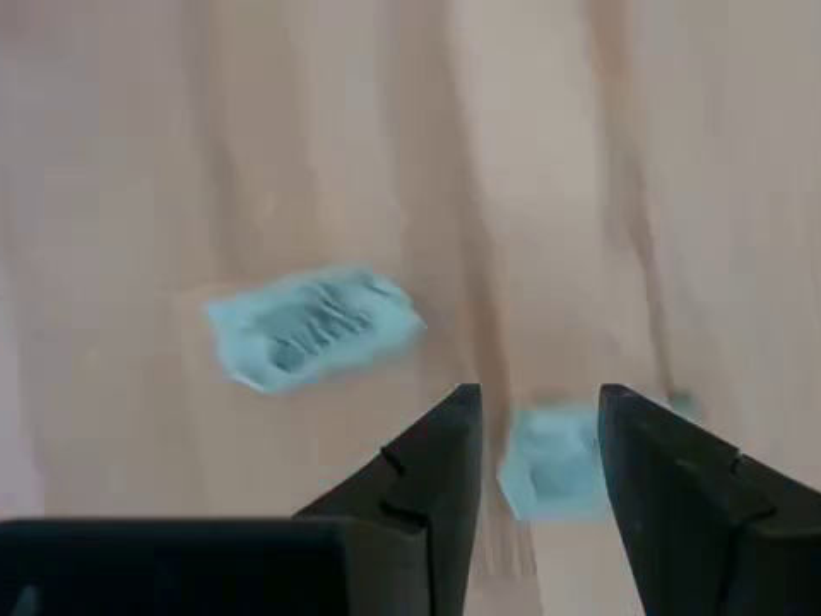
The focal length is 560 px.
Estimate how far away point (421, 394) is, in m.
0.161
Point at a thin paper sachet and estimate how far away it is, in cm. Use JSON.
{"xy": [555, 462], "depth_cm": 15.8}
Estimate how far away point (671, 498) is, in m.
0.073
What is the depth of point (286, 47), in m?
0.157
